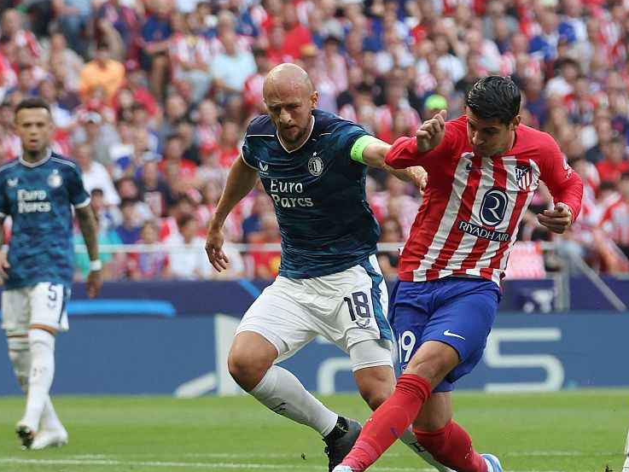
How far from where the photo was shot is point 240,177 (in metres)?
15.8

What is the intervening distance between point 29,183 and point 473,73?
871 inches

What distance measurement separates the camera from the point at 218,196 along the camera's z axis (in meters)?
38.6

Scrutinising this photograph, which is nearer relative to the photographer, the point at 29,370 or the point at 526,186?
the point at 526,186

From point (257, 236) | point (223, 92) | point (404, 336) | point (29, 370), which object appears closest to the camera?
point (404, 336)

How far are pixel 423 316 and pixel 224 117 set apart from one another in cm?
2897

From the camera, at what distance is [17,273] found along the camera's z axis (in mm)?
23436

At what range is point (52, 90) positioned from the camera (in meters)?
40.2

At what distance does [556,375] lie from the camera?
1401 inches

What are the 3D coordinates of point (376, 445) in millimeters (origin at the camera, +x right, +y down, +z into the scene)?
(272, 915, 12569)

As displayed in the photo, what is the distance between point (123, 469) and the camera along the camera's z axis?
1938 cm

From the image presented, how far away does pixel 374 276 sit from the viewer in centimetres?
1561

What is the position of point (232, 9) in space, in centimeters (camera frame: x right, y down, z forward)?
(-129, -355, 4529)

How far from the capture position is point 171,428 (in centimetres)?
2614

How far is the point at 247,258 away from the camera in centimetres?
3505

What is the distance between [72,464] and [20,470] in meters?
0.88

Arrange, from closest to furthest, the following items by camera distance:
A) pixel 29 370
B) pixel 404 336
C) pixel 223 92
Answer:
pixel 404 336, pixel 29 370, pixel 223 92

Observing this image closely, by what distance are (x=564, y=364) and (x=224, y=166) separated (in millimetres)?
6697

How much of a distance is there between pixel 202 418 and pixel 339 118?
42.9 ft

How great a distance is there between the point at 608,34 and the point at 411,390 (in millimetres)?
37100

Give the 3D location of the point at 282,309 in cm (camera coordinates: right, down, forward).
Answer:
(-17, 39, 1546)

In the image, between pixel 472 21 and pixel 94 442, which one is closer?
pixel 94 442

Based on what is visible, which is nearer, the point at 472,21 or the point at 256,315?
the point at 256,315
